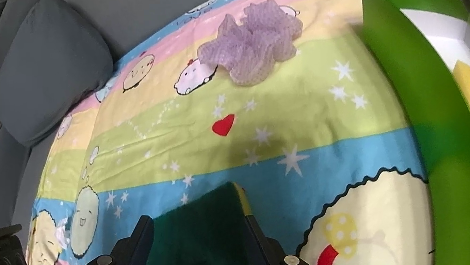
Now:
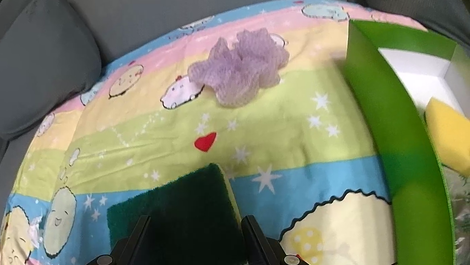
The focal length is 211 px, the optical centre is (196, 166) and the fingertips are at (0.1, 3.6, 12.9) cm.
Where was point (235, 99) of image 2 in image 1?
[250, 76]
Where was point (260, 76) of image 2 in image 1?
[273, 49]
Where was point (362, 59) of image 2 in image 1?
[381, 21]
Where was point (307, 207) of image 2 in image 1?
[339, 190]
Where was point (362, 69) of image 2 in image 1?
[381, 31]
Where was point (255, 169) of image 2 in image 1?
[279, 151]
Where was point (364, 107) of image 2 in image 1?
[389, 73]
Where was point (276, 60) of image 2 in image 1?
[289, 31]
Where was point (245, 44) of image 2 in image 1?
[253, 17]
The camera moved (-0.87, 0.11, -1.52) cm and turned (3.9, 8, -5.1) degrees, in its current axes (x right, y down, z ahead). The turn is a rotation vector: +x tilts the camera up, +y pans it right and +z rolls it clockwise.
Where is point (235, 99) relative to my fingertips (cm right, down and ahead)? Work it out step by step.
In image 1: (250, 76)
Lens distortion: too large to triangulate
Estimated depth ≈ 21.3 cm
Right of the camera ≈ 4.1 cm
Down from the camera ≈ -7.1 cm
Offset = (right, down, depth) − fingertips = (4.1, -7.1, 21.3) − (0.1, 3.6, 12.9) = (4.0, -10.7, 8.4) cm
Is that point where the fingertips would close? no
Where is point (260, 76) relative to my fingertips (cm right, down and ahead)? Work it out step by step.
In image 1: (273, 49)
Lens distortion: too large to triangulate
Estimated depth ≈ 19.6 cm
Right of the camera ≈ 6.6 cm
Down from the camera ≈ -9.3 cm
Offset = (right, down, depth) − fingertips = (6.6, -9.3, 19.6) − (0.1, 3.6, 12.9) = (6.5, -12.9, 6.7) cm
Is that point where the fingertips would close? no
